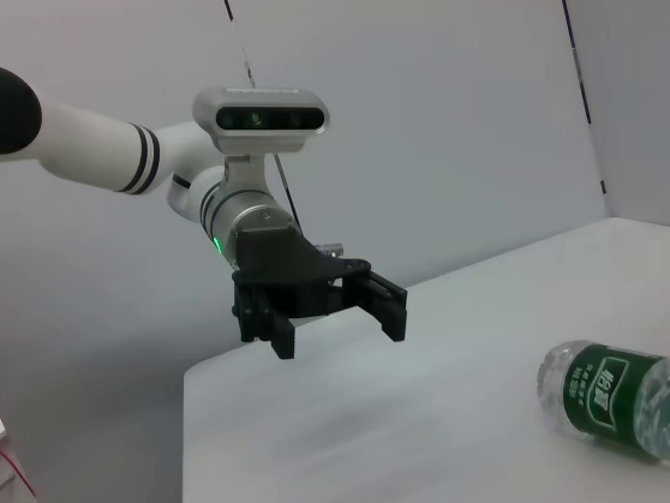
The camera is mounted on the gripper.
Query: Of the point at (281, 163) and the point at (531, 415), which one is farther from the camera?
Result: The point at (281, 163).
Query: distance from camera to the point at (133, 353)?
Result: 90.9 cm.
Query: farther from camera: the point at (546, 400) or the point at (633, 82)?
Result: The point at (633, 82).
